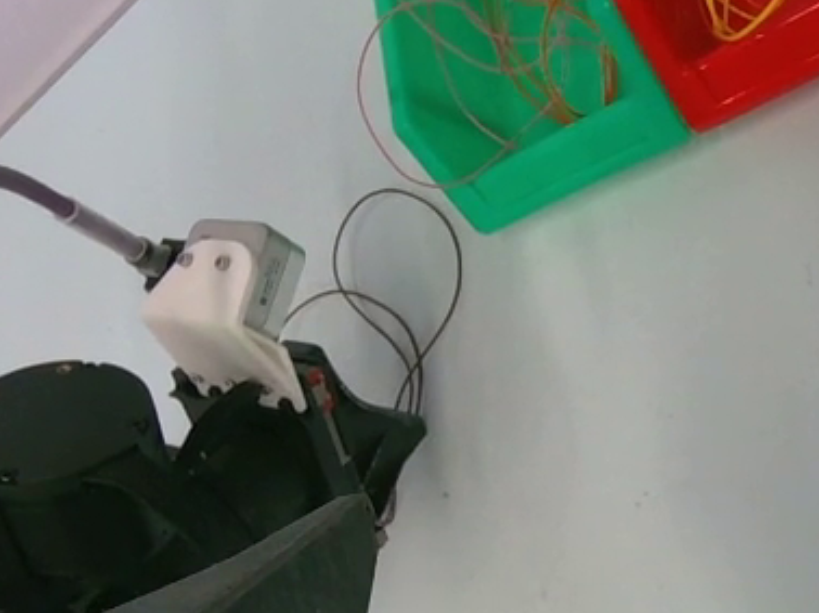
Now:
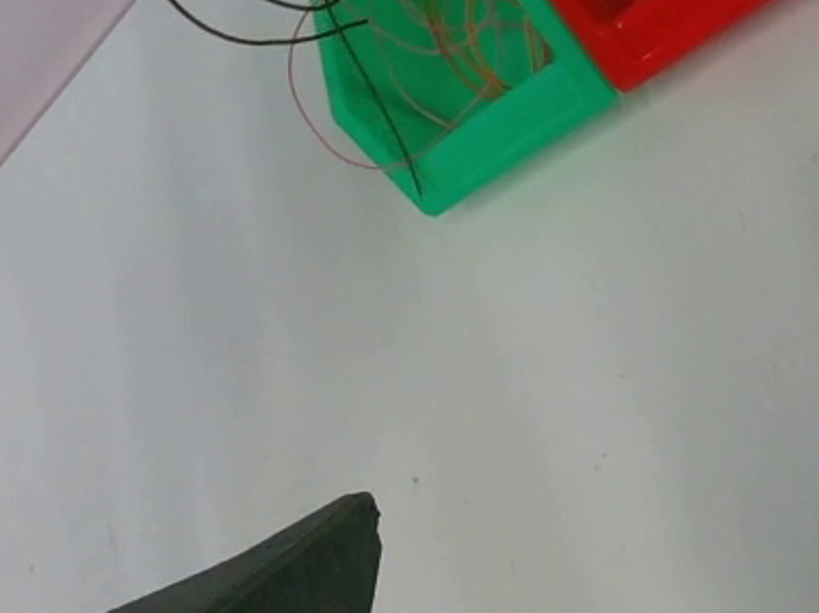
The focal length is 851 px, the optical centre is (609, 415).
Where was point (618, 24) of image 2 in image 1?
[701, 66]
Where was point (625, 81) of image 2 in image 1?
[701, 122]
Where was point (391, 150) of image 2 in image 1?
[449, 167]
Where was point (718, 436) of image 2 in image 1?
[765, 489]
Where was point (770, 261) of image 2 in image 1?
out of view
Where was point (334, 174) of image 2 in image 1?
[377, 172]
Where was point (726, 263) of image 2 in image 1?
[788, 316]
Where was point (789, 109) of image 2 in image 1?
out of view
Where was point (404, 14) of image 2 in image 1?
[467, 20]
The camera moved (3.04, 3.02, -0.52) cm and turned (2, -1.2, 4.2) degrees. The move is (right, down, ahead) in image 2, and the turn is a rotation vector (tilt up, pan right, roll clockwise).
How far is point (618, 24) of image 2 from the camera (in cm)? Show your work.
Match in image 1: (701, 66)
Lens distortion: small
Corrected for the turn = (701, 66) rotated by (-2, 1.2, -4.2) degrees = (693, 93)
Disparity in x = 693 − 618 = 75 px
Pixels from centre = 693 − 609 = 84 px
Depth = (focal length × move right − pixels from centre × move ahead) / disparity = (851 × 3.04 − 84 × (-0.52)) / 75 = (2587.04 − (-43.68)) / 75 = 2630.72 / 75 = 35.1 cm
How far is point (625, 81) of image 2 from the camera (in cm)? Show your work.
Match in image 1: (701, 122)
Lens distortion: small
Corrected for the turn = (701, 122) rotated by (-2, 1.2, -4.2) degrees = (697, 148)
Disparity in x = 697 − 625 = 72 px
Pixels from centre = 697 − 609 = 88 px
Depth = (focal length × move right − pixels from centre × move ahead) / disparity = (851 × 3.04 − 88 × (-0.52)) / 72 = (2587.04 − (-45.76)) / 72 = 2632.8 / 72 = 36.6 cm
